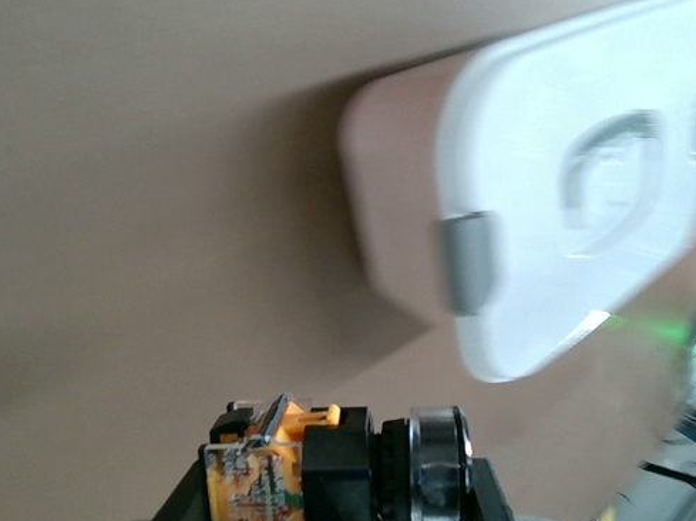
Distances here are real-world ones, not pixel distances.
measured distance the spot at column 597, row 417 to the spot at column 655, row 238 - 483 mm
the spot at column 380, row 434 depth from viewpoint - 143 mm
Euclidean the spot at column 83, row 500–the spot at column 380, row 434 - 333 mm
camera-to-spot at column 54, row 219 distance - 337 mm
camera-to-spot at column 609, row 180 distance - 398 mm
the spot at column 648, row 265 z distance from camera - 469 mm
